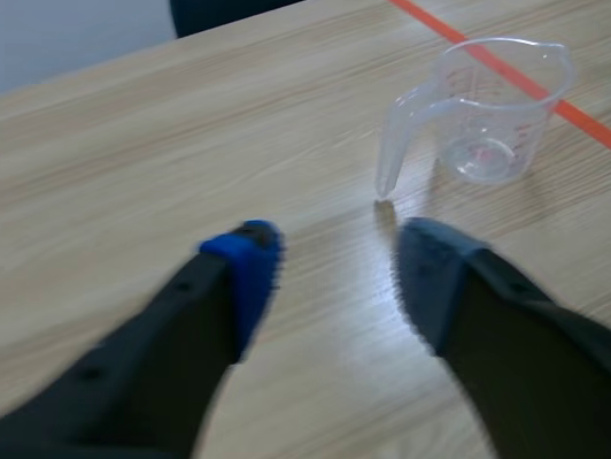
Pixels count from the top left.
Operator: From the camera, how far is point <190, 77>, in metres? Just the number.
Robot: 0.53
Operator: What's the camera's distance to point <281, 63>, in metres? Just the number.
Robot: 0.53
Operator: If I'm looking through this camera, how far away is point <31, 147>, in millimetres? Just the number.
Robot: 471
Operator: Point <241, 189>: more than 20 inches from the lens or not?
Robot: no
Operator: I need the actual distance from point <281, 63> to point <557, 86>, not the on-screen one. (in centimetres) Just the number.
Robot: 31
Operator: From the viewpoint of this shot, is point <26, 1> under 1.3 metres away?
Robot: yes
